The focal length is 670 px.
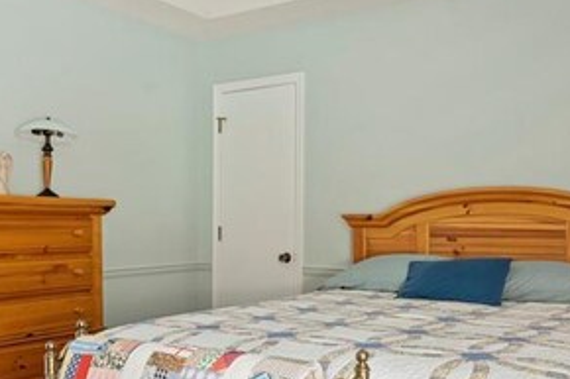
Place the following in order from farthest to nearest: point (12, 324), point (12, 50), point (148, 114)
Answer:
point (148, 114)
point (12, 50)
point (12, 324)

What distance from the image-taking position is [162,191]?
4590 mm

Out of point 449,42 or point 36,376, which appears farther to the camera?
point 449,42

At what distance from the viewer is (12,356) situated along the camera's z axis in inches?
119

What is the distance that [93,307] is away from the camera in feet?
11.3

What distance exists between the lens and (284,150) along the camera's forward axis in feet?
14.6

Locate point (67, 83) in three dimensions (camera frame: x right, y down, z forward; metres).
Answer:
(-1.26, -0.61, 3.97)

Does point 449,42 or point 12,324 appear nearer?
point 12,324

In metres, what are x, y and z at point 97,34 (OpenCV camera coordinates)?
(-1.13, -0.93, 4.17)

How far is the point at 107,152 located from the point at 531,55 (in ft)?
8.30

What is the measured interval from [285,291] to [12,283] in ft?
6.00

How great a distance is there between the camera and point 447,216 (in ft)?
12.2

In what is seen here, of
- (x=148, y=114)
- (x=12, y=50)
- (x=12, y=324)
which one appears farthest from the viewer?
(x=148, y=114)

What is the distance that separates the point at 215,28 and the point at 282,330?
9.92 ft

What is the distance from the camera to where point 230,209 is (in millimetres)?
4678

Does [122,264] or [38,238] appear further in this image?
[122,264]

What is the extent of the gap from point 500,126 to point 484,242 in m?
0.65

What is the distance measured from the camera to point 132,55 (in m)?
4.42

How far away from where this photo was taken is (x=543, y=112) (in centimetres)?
358

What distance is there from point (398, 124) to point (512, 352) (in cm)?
241

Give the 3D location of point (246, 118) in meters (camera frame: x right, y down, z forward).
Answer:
(-0.26, -0.47, 4.64)

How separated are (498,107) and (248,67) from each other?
69.3 inches

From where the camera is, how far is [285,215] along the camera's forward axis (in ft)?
14.5
